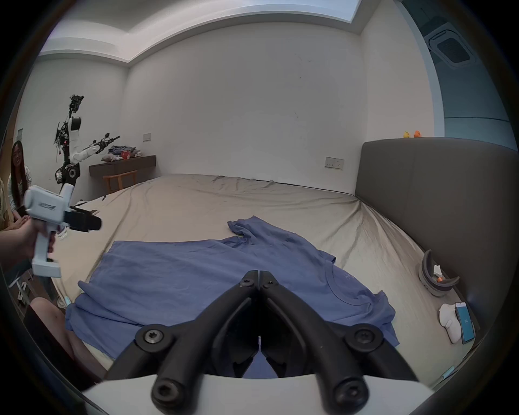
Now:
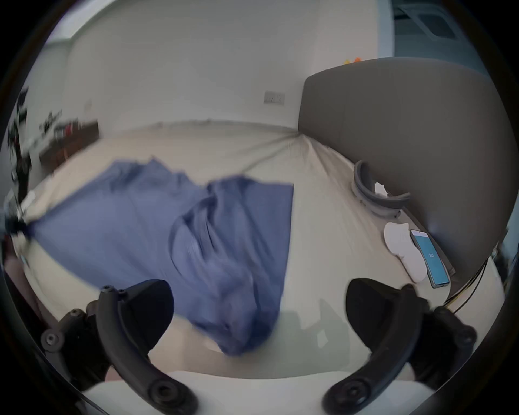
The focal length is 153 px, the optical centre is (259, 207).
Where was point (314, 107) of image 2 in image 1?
[374, 177]
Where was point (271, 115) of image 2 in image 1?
[330, 180]
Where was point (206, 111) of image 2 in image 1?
[269, 171]
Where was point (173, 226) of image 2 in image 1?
hidden
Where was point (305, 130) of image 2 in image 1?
[362, 197]
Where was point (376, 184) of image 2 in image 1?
[435, 266]
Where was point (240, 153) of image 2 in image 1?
[329, 239]
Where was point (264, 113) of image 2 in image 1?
[324, 177]
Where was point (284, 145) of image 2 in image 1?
[357, 224]
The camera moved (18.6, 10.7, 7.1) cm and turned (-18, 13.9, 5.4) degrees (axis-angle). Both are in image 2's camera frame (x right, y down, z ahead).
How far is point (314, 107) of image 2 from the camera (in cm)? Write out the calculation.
Same point in image 1: (374, 177)
Lens distortion: too large to triangulate
Depth by eye ≈ 85.9 cm
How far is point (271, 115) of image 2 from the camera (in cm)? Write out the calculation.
Same point in image 1: (330, 180)
Lens distortion: too large to triangulate
Depth by eye ≈ 119.1 cm
